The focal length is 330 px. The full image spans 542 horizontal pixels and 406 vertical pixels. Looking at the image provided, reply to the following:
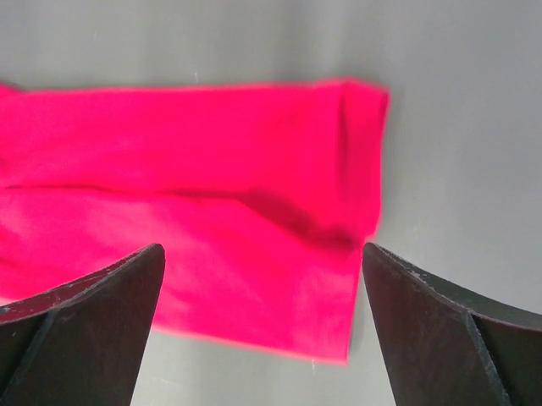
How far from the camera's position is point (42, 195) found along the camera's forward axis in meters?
0.262

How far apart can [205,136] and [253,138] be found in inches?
1.34

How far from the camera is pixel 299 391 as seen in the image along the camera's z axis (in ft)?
0.887

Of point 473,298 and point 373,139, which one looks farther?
point 373,139

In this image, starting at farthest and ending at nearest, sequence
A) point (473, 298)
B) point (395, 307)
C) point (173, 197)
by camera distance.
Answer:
point (173, 197) > point (395, 307) > point (473, 298)

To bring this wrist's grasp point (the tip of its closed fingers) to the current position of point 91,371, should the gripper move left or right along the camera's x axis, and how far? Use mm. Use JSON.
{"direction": "left", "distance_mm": 44}

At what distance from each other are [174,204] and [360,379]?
19.8 centimetres

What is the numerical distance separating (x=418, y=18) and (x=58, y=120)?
258 mm

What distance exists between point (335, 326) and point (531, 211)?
0.151 metres

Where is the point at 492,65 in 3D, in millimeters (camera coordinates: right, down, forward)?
(131, -83, 194)

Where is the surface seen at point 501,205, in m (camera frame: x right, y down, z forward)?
(0.148, 0.000, 0.211)

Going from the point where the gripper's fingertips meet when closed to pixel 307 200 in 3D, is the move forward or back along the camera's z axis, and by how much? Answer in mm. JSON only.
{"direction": "forward", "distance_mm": 78}

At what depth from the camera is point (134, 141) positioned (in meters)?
0.239

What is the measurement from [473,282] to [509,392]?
0.188 metres

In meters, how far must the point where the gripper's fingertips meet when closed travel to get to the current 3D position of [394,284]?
0.059

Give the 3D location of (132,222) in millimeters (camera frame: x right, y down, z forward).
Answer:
(-107, 13, 255)

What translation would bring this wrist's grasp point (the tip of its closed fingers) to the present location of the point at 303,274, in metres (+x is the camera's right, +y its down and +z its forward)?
(0.027, 0.030, 0.093)

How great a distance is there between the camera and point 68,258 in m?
0.275

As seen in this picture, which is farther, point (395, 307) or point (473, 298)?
point (395, 307)

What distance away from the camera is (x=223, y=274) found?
25.3 centimetres

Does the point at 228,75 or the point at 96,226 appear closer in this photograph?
the point at 228,75

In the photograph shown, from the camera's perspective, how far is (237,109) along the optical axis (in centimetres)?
22.4

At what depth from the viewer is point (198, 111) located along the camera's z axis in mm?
228

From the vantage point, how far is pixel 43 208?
26.5 cm

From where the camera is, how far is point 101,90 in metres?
0.240

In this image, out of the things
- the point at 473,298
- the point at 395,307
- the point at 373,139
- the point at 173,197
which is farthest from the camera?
the point at 173,197

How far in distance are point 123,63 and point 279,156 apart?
5.10 inches
